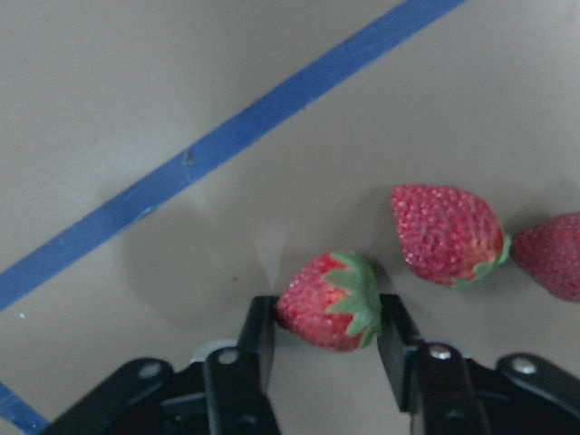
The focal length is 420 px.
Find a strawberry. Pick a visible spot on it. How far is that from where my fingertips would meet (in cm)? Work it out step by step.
Where the fingertips would meet: at (327, 318), depth ≈ 15.9 cm
Strawberry: at (329, 305), depth ≈ 12.9 cm
Ahead = object depth - fingertip depth = 12.9 - 15.9 = -3.0 cm
Right of the fingertips ≈ -0.2 cm
Down from the fingertips ≈ -1.1 cm
Straight-line distance = √(ahead² + right² + down²) = √((-3.0)² + (-0.2)² + (-1.1)²) = 3.2 cm
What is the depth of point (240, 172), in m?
0.13
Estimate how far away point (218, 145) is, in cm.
13.0
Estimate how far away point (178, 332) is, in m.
0.15
